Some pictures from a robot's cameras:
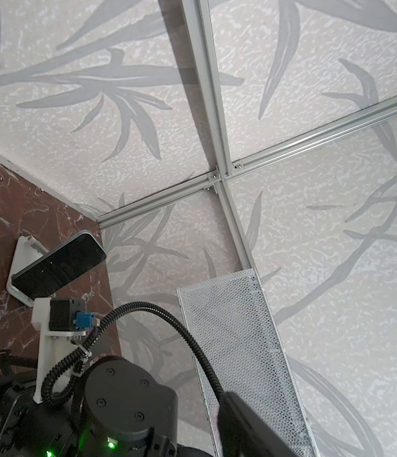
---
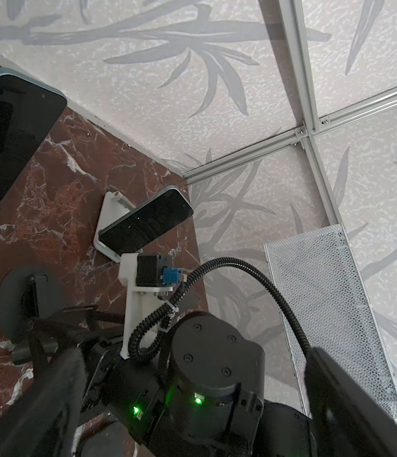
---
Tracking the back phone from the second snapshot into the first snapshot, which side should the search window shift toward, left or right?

Left.

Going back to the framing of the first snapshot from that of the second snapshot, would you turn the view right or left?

Right.

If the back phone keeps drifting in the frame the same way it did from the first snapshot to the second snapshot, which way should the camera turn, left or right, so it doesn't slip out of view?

Right.

